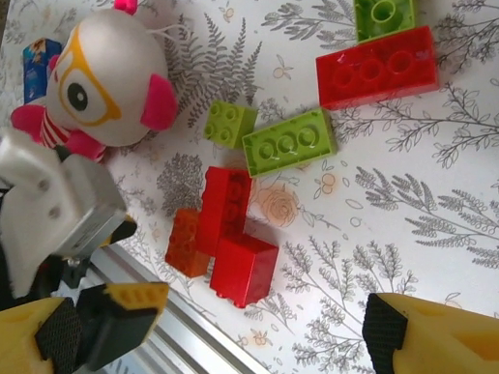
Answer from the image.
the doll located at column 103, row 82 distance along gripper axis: 220 millimeters
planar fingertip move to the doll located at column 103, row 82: Left by 86 millimeters, up by 10 millimeters
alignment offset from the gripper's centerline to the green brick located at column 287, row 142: Right by 49 millimeters, down by 23 millimeters
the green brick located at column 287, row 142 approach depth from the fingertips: 176 millimeters
